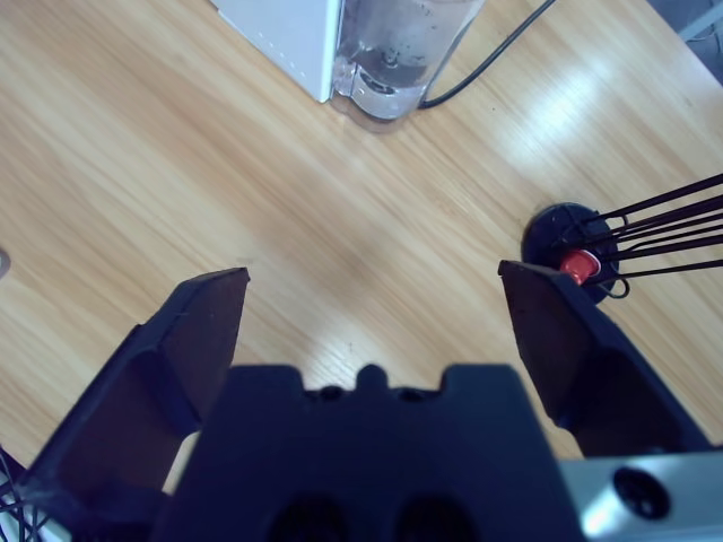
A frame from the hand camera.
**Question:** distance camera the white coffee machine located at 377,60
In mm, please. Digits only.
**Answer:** 235

